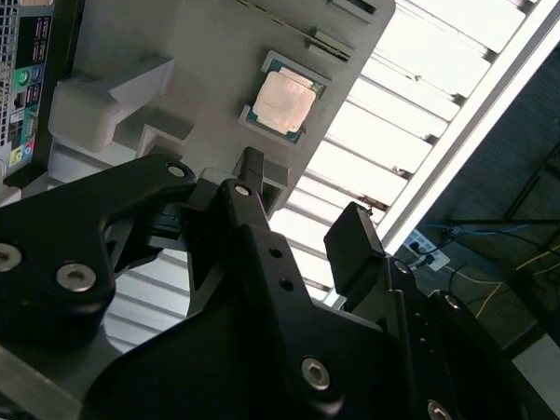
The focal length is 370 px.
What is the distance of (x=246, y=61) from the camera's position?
30.2 centimetres

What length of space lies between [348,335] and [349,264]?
51 mm

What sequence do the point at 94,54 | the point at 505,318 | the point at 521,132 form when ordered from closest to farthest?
the point at 94,54 < the point at 521,132 < the point at 505,318

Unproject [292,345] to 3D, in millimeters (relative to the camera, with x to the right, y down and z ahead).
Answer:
(2, 24, 64)

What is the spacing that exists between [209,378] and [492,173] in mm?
1396

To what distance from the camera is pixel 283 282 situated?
8.0 cm

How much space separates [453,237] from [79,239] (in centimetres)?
141.9

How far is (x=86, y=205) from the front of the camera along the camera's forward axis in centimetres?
7.9

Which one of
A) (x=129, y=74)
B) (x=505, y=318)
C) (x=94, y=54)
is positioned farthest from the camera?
(x=505, y=318)

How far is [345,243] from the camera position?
14.2cm

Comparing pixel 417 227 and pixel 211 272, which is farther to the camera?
pixel 417 227

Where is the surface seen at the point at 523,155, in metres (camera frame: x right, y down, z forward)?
(0.803, -0.181, 1.212)

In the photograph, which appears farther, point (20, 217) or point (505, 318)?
point (505, 318)

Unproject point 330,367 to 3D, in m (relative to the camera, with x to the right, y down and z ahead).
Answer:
(0.009, 0.028, 0.064)

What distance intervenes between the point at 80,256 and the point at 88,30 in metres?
0.295

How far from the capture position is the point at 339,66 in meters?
0.301

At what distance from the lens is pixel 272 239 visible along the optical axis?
9.1 centimetres

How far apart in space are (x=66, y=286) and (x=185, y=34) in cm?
28.1

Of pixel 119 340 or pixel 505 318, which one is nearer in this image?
pixel 119 340

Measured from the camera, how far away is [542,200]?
1267 mm

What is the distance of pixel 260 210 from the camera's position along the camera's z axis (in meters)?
0.107

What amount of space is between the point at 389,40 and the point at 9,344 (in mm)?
318

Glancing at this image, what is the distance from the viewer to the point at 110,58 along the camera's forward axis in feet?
0.987
